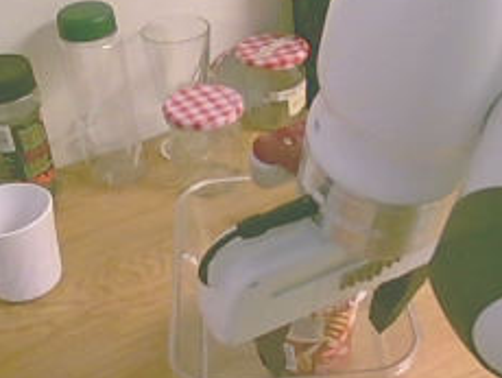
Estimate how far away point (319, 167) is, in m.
0.419
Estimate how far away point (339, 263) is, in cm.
48.2
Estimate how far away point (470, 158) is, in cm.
40.1
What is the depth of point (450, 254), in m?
0.321
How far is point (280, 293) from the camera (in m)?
0.470
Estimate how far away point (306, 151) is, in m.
0.431
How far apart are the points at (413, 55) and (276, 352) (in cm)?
26.2
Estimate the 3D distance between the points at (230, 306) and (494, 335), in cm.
17.5
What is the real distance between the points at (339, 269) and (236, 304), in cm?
6.6
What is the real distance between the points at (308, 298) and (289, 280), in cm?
2.9
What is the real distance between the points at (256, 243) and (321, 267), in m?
0.050
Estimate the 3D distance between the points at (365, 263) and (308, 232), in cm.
5.5
